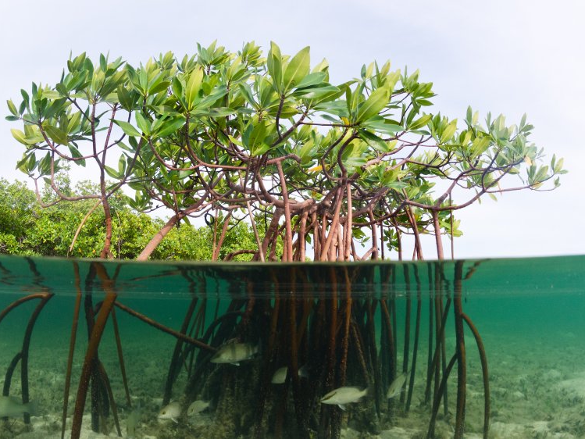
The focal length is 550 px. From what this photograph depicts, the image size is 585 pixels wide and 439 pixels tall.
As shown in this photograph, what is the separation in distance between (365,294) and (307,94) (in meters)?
1.72

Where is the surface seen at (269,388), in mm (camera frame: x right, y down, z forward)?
(-141, 1010, 3290)

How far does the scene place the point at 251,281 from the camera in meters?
3.43

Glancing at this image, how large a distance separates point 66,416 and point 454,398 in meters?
2.37

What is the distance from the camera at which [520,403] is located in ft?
12.3

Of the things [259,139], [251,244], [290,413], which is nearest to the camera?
[259,139]

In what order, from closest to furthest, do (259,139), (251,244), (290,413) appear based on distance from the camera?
1. (259,139)
2. (290,413)
3. (251,244)

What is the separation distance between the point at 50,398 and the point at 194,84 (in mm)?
2161

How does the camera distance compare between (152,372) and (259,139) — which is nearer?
(259,139)

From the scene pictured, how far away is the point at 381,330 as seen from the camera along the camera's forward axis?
3.72 meters

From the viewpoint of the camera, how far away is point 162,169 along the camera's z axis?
10.6ft

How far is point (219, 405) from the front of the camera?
329cm

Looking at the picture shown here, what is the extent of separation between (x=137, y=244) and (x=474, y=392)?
5.49 metres

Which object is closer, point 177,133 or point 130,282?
point 177,133

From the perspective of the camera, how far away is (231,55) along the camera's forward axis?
3.89m

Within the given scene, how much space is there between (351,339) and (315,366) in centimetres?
29

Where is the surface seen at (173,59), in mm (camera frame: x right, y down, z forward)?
(-766, -1024, 3511)

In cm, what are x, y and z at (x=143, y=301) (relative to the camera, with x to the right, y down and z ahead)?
(-102, 56, 373)

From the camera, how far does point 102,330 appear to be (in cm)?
318

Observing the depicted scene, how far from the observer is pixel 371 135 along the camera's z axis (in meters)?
2.52

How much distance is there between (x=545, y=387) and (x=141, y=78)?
3.36 meters

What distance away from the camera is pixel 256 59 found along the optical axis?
12.8 ft
